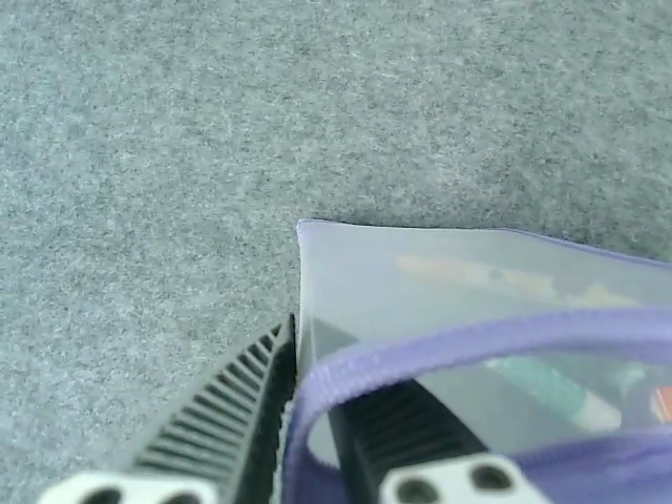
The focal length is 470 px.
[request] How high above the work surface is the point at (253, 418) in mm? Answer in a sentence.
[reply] Its height is 190 millimeters.
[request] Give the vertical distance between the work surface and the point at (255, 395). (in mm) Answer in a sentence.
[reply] It's 183 millimeters up.
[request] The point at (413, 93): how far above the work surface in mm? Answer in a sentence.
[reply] It's 0 millimeters up.
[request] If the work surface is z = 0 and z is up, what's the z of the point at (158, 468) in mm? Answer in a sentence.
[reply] Its height is 204 millimeters.
